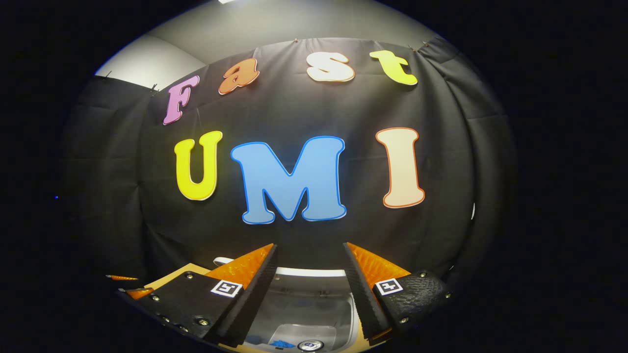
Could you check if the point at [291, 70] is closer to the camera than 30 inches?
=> Yes
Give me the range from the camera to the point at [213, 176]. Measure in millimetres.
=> 475 millimetres
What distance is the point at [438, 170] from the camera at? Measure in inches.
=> 16.9 inches
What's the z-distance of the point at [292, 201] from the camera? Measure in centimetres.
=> 45.3 centimetres
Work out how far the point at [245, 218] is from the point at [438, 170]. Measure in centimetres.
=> 69.1 centimetres
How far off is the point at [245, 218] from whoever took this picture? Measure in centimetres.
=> 46.6 centimetres
